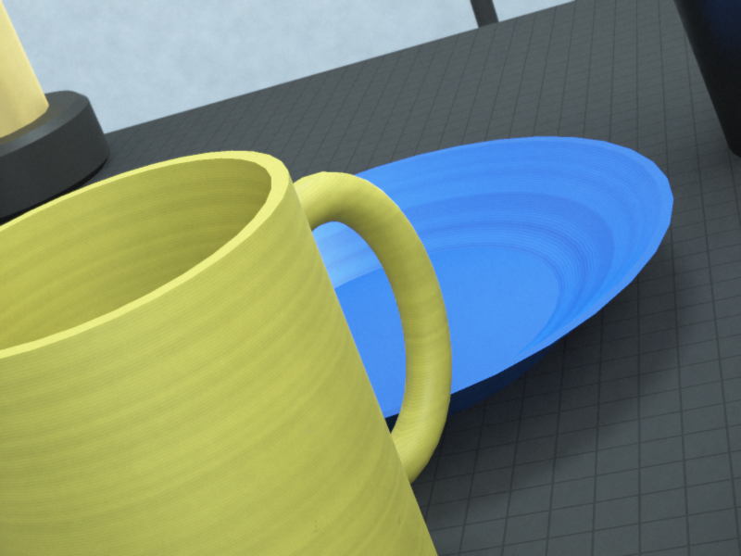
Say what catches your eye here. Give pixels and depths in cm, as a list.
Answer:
- mug (209,370): 20.3 cm

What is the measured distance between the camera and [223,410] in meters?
0.205

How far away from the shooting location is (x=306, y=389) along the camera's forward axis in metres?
0.216

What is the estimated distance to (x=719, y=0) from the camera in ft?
1.277

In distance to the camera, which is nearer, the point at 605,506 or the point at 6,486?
the point at 6,486

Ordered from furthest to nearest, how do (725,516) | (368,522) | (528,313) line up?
(528,313)
(725,516)
(368,522)

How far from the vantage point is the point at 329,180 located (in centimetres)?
26.3

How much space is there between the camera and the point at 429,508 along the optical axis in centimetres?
31.1

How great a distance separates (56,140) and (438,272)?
0.284 meters

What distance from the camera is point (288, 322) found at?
0.213 m

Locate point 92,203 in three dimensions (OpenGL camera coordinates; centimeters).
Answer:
(-5.3, 1.4, -25.9)

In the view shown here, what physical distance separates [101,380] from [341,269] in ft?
0.790

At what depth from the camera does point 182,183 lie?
0.256 metres

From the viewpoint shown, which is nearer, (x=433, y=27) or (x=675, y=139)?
(x=675, y=139)

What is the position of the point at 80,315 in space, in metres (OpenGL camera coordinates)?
(-0.057, -0.007, -0.265)

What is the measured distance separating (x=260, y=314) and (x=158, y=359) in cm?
1.8

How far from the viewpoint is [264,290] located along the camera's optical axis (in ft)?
0.684
